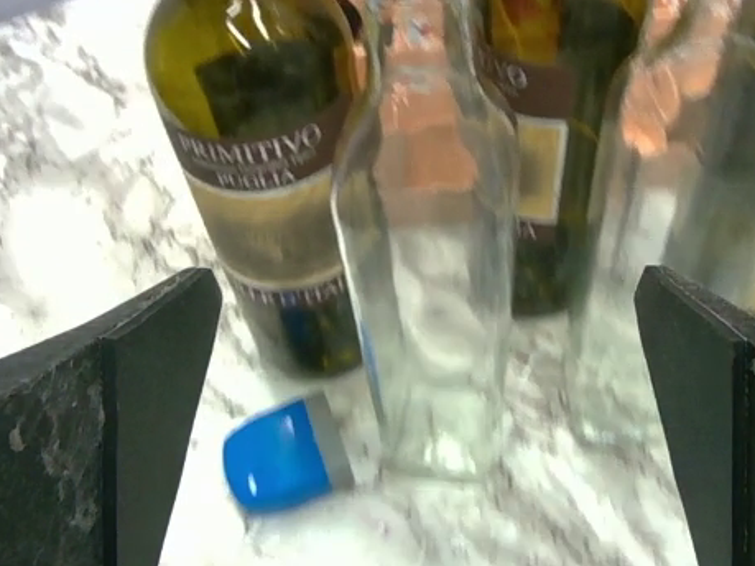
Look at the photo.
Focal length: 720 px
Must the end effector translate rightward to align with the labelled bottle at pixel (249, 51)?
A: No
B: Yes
A

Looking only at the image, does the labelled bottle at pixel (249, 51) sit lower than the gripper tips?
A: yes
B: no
B

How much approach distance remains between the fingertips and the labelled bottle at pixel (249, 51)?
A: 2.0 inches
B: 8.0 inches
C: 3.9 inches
C

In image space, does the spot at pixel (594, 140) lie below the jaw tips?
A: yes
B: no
B

